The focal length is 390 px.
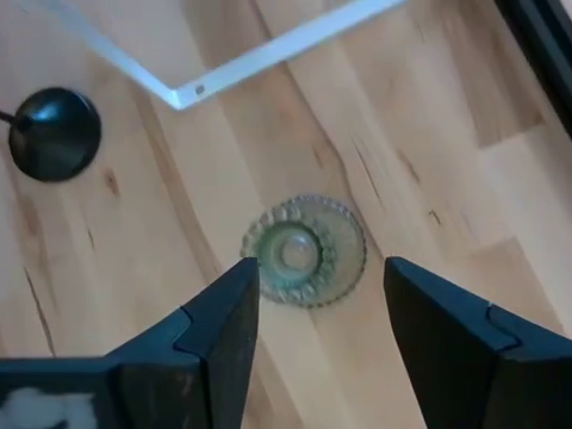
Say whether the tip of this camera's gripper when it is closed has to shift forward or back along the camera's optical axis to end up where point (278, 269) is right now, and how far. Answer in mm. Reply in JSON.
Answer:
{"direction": "forward", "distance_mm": 51}

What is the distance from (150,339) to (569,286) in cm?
24.1

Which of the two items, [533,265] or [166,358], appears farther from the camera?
[533,265]

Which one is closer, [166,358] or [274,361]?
[166,358]

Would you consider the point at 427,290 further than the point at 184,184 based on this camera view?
No

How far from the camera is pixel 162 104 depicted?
26.8 centimetres

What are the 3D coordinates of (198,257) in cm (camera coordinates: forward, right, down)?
(25.5, -5.7, 2.8)

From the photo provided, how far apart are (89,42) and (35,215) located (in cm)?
13.1

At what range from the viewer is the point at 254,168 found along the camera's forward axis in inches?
9.96

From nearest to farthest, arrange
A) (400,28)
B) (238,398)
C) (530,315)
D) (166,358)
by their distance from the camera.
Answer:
(166,358) → (238,398) → (530,315) → (400,28)

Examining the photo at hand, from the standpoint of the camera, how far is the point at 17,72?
28.9 cm

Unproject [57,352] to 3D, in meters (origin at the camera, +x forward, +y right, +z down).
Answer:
(0.266, -0.156, 0.094)

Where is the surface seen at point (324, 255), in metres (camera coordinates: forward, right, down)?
(0.155, 0.015, 0.016)

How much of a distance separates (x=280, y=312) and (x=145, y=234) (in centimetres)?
10.4

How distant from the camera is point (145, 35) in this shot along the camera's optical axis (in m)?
0.274

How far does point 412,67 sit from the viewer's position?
241 millimetres

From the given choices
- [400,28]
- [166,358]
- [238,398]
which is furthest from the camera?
[400,28]

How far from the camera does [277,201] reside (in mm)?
249

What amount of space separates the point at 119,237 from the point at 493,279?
23.9 centimetres

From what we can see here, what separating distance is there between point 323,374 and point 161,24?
0.850 ft

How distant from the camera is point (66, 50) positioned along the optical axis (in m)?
0.284

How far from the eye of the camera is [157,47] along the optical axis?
0.892 feet

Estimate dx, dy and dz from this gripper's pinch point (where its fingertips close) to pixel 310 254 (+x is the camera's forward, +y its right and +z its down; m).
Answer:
(0.048, -0.003, -0.002)

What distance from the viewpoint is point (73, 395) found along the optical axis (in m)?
0.034

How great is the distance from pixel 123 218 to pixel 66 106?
8.6 centimetres

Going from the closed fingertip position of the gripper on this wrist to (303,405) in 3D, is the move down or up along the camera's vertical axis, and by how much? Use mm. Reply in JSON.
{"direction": "down", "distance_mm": 99}

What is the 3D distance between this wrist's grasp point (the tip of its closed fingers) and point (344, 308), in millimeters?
136
